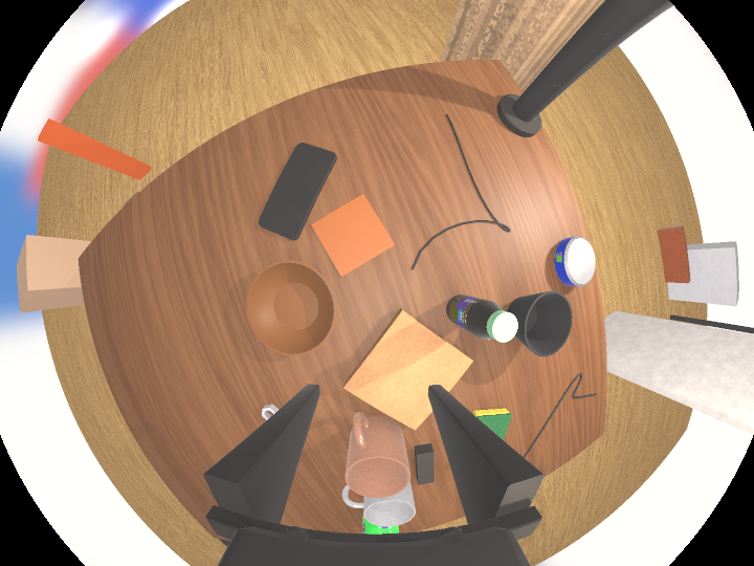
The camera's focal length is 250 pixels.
Input: How much approach distance remains between the fingertips and the bottle?
Output: 11.1 centimeters
Input: How much approach distance remains between the fingertips and the spot at (546,312)?
Output: 20.0 centimeters
Input: How much approach distance remains between the fingertips and the box seen at (406,370)?
Output: 19.8 centimeters
Input: How much approach distance remains between the fingertips and the bowl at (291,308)?
Output: 21.7 centimeters
Input: How much approach distance remains between the fingertips and the spot at (312,172)?
Output: 21.4 centimeters
Input: How much approach distance remains between the fingertips and the mug seen at (378,445)?
Output: 14.1 centimeters
Input: left or right to line up w/ the bowl?
Output: Left
Input: After a 40 centimeters push forward along its pointing axis, is the end effector still shy of the cup seen at (542,321)?
Output: No
